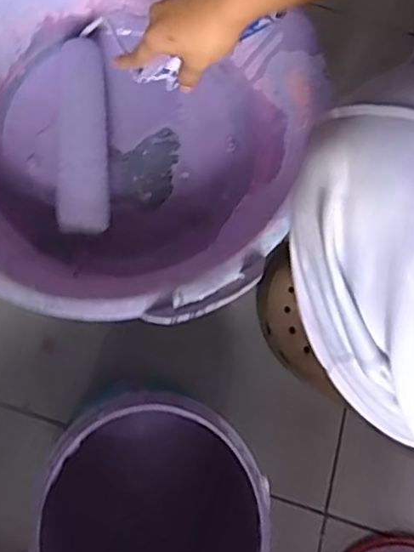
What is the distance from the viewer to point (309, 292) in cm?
31.2

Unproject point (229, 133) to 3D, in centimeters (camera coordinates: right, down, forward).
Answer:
(2.8, -18.4, 71.2)

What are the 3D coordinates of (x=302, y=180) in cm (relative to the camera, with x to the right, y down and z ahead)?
(4.5, -4.7, 27.3)

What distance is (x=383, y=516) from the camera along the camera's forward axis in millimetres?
720

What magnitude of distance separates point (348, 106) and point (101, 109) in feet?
1.389

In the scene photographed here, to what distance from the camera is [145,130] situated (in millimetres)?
700

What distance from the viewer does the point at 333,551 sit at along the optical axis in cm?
70.4

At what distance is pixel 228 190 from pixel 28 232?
24.2 cm

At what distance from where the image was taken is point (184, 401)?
516mm

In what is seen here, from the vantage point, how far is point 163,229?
2.255 ft

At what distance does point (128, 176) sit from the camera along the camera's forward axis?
0.694 m

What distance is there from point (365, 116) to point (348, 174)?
0.087 feet

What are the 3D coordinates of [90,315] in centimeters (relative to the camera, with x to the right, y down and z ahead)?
(-10.3, 2.8, 51.5)

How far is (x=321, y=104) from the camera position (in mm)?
551

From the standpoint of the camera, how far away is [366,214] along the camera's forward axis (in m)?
0.244
